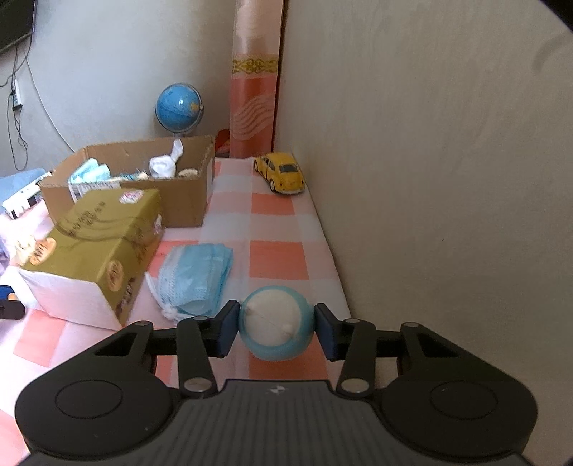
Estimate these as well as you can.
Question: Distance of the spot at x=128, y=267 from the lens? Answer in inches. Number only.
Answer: 7.6

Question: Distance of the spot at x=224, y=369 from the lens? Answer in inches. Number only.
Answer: 6.7

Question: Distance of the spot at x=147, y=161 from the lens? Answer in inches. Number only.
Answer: 14.3

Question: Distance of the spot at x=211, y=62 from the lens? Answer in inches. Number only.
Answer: 38.3

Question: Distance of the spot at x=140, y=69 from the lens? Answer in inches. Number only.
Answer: 36.4

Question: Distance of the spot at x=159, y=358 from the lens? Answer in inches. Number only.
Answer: 6.5

